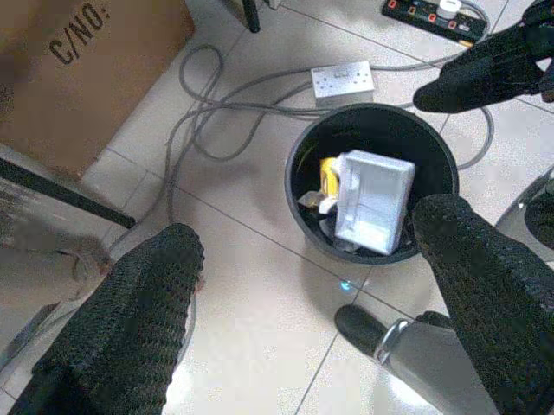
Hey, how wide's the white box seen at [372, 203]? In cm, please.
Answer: 10.4 centimeters
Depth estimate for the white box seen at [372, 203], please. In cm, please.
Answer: 55.2 centimeters
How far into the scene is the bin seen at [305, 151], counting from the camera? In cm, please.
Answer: 55.7 centimeters
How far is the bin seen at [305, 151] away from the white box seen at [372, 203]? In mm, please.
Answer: 133 millimeters
